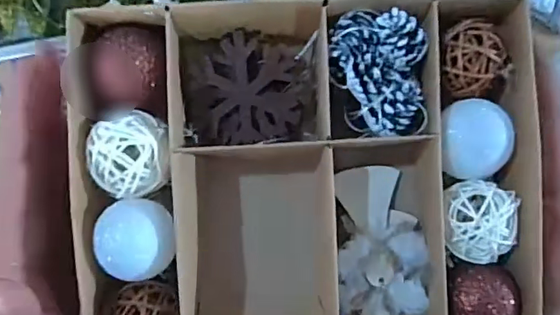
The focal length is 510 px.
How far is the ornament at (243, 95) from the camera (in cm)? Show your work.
Edges: (198, 90), (309, 91)
Physical span ≈ 5.5 cm
Span in the image = √((309 − 198)² + (91 − 90)²) = 111 px
Distance from the camera = focal length × physical span ÷ span in the image = 510 × 5.5 ÷ 111 = 25.3 cm
